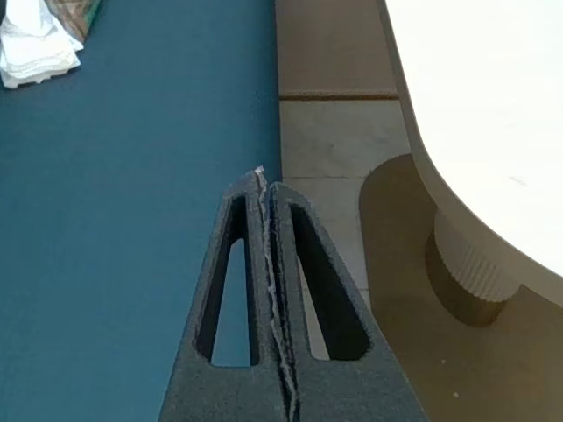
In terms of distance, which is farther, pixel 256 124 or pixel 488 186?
pixel 256 124

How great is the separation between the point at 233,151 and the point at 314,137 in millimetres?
706

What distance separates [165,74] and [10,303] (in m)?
0.459

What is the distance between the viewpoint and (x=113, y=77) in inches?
35.72

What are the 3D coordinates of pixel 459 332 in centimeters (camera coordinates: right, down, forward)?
(31.9, 22.2, 110.1)

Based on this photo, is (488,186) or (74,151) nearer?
(488,186)

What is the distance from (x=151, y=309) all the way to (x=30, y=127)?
0.387 m

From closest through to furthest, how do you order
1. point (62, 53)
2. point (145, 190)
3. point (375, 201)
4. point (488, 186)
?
point (488, 186) → point (145, 190) → point (62, 53) → point (375, 201)

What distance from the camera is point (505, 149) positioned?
373mm

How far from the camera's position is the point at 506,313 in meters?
1.132

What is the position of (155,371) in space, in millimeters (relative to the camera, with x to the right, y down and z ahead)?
(-127, 160, 562)

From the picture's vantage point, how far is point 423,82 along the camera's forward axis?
1.373 feet

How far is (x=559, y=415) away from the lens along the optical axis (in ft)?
3.314

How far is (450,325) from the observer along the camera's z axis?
111.2cm

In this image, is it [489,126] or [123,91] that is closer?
[489,126]

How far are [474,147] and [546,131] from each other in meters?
0.052

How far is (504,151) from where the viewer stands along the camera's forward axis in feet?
1.221

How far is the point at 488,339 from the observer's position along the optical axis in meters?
1.095

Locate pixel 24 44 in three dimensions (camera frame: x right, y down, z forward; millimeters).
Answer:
(-416, -271, 889)

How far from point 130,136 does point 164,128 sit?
0.162 feet

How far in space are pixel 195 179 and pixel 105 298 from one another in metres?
0.209

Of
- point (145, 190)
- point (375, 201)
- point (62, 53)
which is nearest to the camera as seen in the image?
point (145, 190)

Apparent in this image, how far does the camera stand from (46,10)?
2.980 feet
